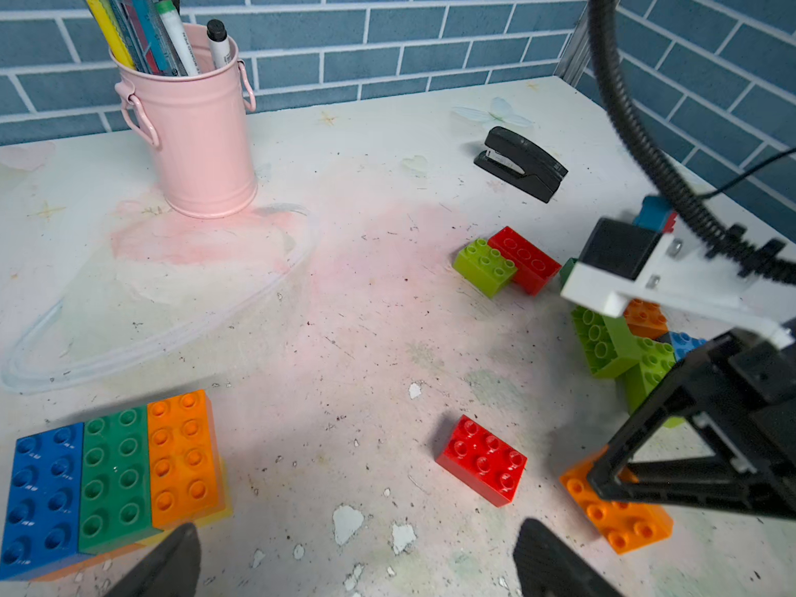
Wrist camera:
- What's the spacing between the jaw tips and the partial rectangle at 112,468? No need to be exact. Write numbers in words.
- sixteen centimetres
